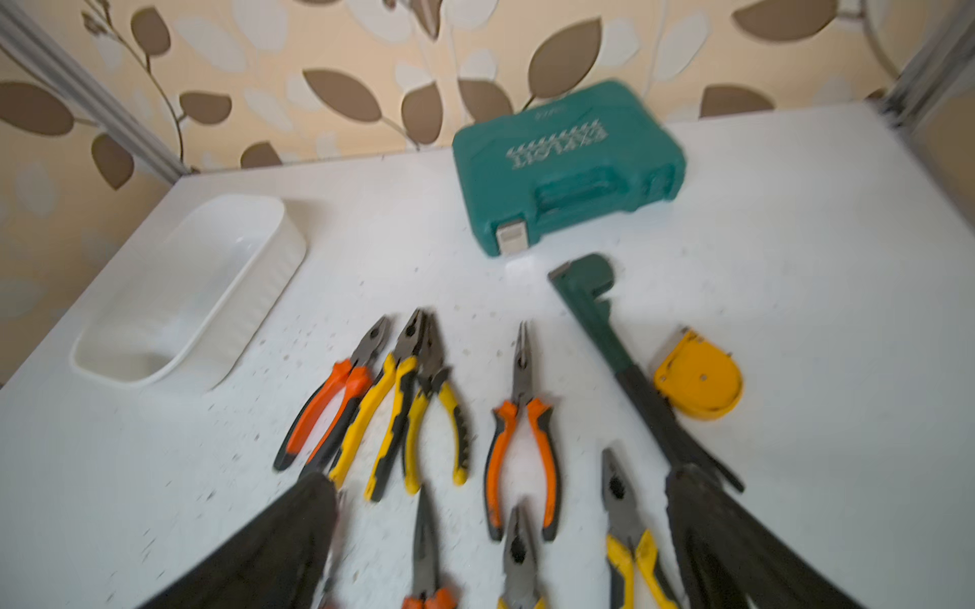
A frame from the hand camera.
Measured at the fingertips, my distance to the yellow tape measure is 9.5 in.
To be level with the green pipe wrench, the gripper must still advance 9.2 in.
